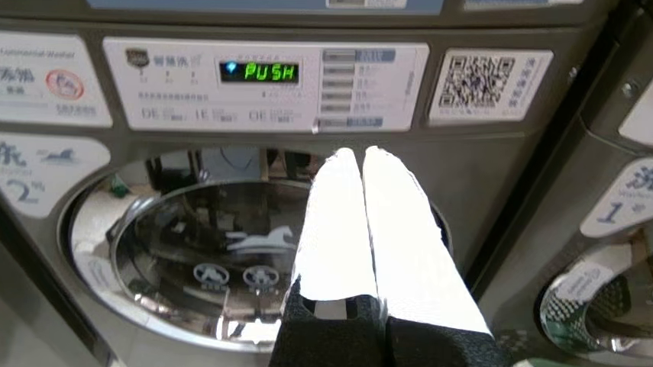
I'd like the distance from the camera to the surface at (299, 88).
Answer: approx. 46.2 cm
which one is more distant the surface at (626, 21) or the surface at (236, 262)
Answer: the surface at (236, 262)
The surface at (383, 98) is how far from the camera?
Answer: approx. 47.9 cm
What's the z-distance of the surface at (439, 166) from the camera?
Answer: approx. 57.4 cm
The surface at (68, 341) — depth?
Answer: approx. 100.1 cm
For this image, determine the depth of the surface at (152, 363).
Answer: approx. 100.5 cm
